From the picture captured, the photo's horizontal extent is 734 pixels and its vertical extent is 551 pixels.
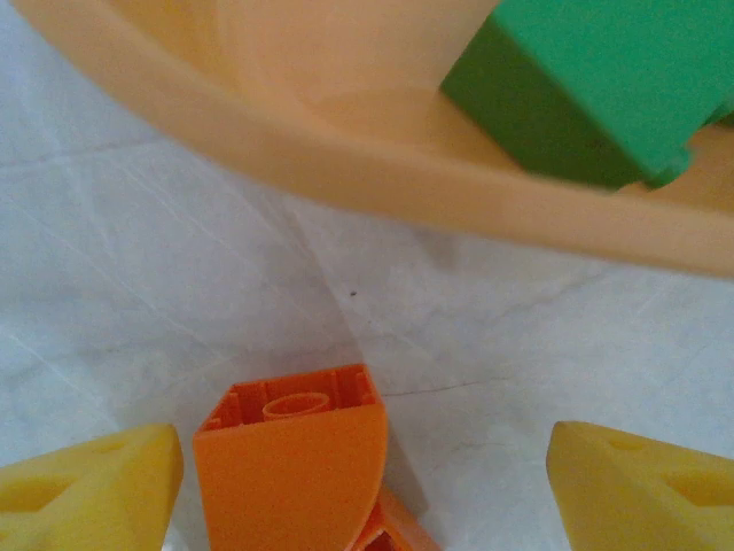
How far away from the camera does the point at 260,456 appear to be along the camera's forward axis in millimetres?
71

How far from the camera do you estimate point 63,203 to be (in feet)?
0.322

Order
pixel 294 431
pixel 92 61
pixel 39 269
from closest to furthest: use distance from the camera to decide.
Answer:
pixel 92 61 → pixel 294 431 → pixel 39 269

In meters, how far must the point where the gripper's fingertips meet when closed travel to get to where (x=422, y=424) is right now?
0.019

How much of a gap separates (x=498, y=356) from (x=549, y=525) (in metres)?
0.044

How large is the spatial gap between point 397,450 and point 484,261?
1.93 inches

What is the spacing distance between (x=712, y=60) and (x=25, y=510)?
13.1 cm

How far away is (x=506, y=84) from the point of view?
0.268 ft

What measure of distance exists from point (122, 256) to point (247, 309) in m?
0.030

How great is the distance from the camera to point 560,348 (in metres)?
0.108

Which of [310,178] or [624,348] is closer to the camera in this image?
[310,178]

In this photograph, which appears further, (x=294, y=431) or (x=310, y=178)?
(x=294, y=431)

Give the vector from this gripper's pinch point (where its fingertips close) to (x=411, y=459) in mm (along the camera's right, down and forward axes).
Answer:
(11, 8, 13)

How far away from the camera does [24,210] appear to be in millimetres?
98

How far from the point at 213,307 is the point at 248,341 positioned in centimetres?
1.1

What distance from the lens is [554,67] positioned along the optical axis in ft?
0.234

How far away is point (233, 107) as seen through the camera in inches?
1.46

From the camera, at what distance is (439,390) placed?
106 mm

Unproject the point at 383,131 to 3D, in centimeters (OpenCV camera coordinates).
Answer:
(0.5, -3.2, 10.0)

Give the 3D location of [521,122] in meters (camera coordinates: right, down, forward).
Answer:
(0.031, -0.030, 0.088)

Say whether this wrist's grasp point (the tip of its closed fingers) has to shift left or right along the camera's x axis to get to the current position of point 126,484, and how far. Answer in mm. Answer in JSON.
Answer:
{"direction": "left", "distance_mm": 39}

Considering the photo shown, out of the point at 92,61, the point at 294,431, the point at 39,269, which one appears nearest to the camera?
the point at 92,61

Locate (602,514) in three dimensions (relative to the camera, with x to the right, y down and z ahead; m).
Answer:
(0.040, 0.040, 0.074)

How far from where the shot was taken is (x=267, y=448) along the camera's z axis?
71 mm

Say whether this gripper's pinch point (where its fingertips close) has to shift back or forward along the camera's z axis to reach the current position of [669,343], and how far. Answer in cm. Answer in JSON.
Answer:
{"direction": "forward", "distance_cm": 1.7}

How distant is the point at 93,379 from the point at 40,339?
14mm

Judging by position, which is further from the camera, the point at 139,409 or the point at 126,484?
the point at 139,409
